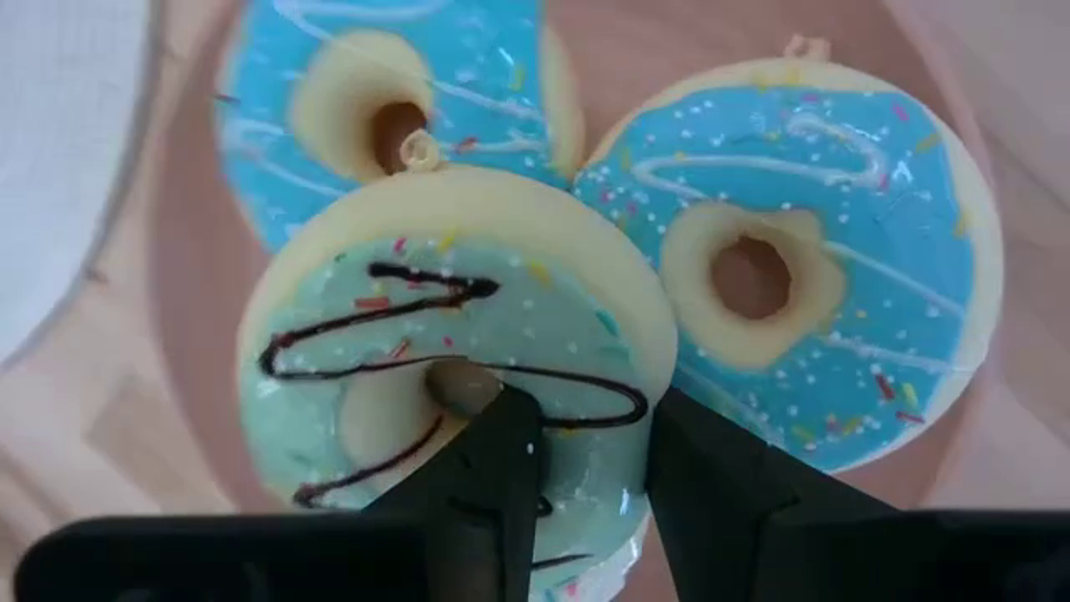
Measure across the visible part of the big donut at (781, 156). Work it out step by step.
Real span ≈ 7.4 cm
Edges: (718, 68), (911, 437)
Span in pixels = √((911 - 718)² + (437 - 68)²) = 416 px
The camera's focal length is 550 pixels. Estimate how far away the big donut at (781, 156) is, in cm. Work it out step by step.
Depth = focal length · real span / span in pixels = 550 · 7.4 / 416 = 9.8 cm
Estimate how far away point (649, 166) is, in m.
0.099
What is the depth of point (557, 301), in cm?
8.3
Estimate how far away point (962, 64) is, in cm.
11.5
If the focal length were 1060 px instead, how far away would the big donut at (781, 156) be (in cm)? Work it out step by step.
Depth = focal length · real span / span in pixels = 1060 · 7.4 / 416 = 18.9 cm
